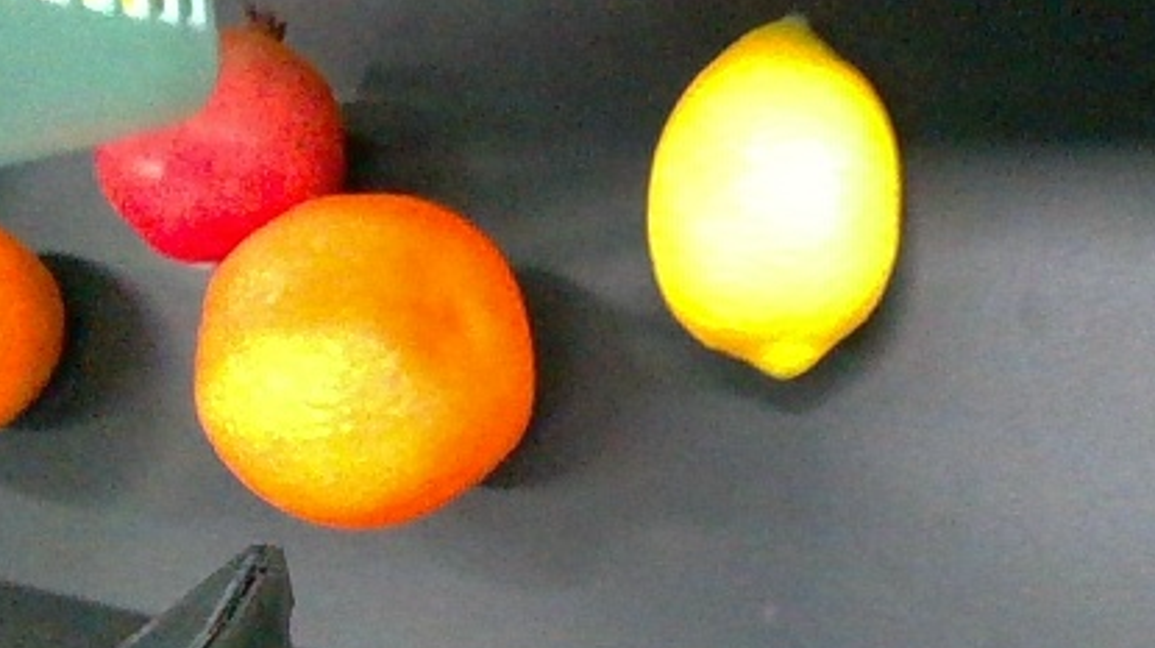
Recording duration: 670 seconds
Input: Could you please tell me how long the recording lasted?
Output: 670 seconds
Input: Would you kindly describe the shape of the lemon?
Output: Oval with pointed ends
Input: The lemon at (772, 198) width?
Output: That'd be about 7.5 centimeters.
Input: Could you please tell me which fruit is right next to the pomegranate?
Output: An orange
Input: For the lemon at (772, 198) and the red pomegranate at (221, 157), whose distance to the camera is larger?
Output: The red pomegranate.
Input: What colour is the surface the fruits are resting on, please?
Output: Dark grey
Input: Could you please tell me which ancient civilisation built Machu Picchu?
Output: The Inca
